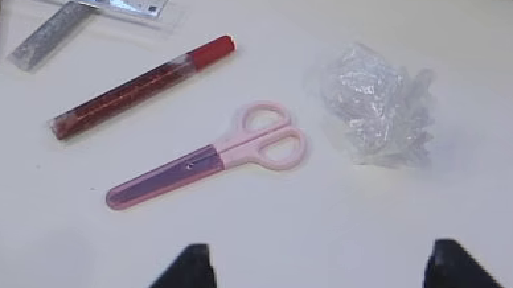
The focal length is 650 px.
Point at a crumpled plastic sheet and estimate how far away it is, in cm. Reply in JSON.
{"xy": [377, 103], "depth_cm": 39.9}
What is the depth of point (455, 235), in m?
0.38
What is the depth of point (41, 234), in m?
0.36
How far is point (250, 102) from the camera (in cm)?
43.1
